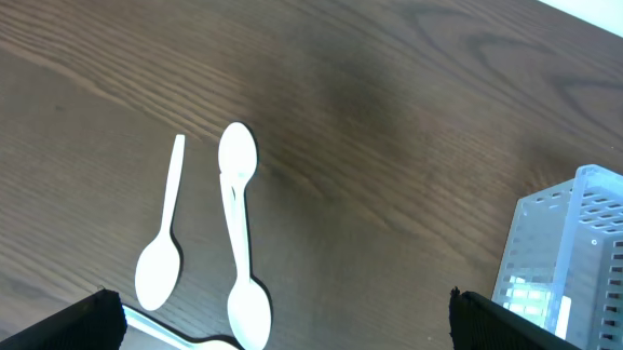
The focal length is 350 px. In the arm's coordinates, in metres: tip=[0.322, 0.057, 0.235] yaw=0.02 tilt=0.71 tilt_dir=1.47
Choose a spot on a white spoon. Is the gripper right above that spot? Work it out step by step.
White spoon: pixel (248, 299)
Going straight down, the gripper lands at: (255, 286)
Gap right in the picture: about -0.006 m
Gap up in the picture: about -0.012 m
Picture right, in the arm's axes = (cos(yaw), sin(yaw)) = (cos(0.02), sin(0.02)) = (1.000, 0.020)
Picture up, in the arm's axes = (-sin(yaw), cos(yaw)) = (-0.020, 1.000)
Move = gap right * picture right + gap up * picture up = -0.006 * (1.000, 0.020) + (-0.012) * (-0.020, 1.000) = (-0.006, -0.012) m
Goal = tip + move = (0.322, 0.057) + (-0.006, -0.012) = (0.316, 0.045) m
Length of the move = sqrt((-0.006)^2 + (-0.012)^2) = 0.013 m
Lined up (within 0.02 m)? 0.013 < 0.02, so yes
